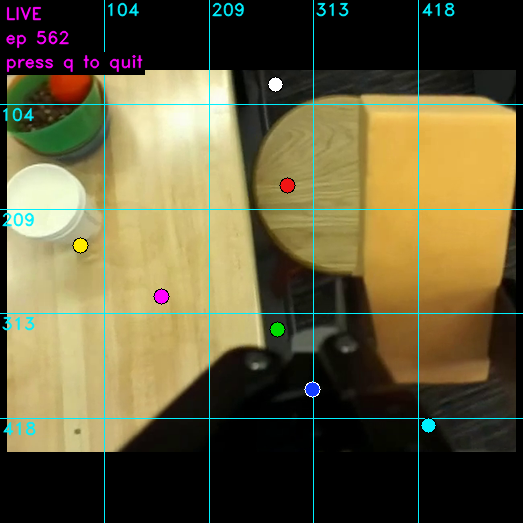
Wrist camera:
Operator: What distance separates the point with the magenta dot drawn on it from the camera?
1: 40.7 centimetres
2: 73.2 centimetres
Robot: 2
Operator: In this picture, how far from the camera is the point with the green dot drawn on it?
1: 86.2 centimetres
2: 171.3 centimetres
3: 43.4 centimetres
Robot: 2
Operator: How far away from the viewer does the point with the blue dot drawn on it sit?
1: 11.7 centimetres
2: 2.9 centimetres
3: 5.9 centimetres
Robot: 1
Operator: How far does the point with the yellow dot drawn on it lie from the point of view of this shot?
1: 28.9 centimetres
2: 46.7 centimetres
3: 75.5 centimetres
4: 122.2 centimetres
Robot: 3
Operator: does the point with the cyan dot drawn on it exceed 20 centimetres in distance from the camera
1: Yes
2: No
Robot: 2
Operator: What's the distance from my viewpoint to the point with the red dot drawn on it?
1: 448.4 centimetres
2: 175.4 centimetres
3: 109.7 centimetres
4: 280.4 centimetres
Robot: 3
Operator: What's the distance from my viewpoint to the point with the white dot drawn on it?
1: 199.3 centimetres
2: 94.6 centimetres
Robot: 1
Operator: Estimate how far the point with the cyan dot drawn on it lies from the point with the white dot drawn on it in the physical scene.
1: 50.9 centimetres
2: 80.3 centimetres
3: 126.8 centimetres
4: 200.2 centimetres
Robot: 4
